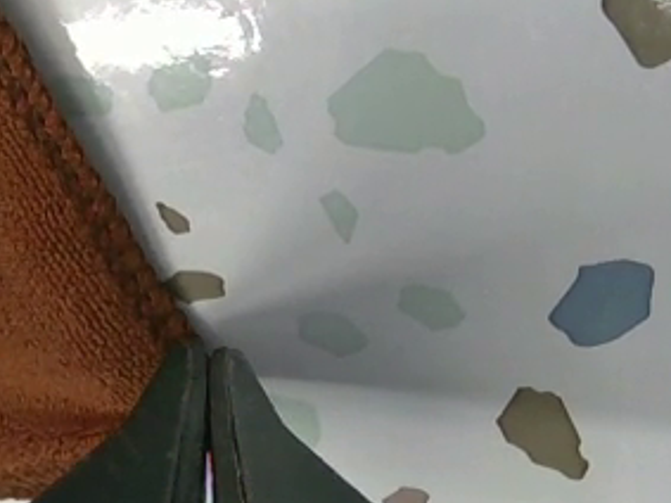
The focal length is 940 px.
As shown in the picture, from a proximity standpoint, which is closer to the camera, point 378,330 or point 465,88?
point 465,88

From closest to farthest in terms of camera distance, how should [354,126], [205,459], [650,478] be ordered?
[205,459]
[354,126]
[650,478]

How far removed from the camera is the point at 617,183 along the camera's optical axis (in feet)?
0.41

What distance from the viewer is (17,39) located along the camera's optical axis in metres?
0.13

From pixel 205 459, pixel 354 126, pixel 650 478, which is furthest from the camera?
pixel 650 478

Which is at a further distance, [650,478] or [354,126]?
[650,478]

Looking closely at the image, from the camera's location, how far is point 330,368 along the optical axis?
0.15 m

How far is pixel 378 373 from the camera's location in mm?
150

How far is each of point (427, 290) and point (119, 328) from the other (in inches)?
1.92

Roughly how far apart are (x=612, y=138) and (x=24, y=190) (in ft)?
0.27

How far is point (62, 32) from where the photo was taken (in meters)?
0.13

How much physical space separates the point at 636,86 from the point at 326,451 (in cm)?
7.9

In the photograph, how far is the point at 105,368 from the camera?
0.494 ft

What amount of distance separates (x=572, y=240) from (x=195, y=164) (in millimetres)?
53

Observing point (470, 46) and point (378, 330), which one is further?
point (378, 330)

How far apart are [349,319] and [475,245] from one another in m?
0.02

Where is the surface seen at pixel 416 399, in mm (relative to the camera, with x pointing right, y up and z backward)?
(13, -24, -151)

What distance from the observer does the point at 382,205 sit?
0.436ft

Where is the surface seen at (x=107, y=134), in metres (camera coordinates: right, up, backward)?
(-0.033, 0.017, -0.134)

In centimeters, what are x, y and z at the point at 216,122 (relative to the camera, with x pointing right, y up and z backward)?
(-1.7, 1.8, -13.0)

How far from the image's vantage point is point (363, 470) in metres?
0.16

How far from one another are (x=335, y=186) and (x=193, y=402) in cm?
3.7

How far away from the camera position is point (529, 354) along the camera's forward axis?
5.61 inches
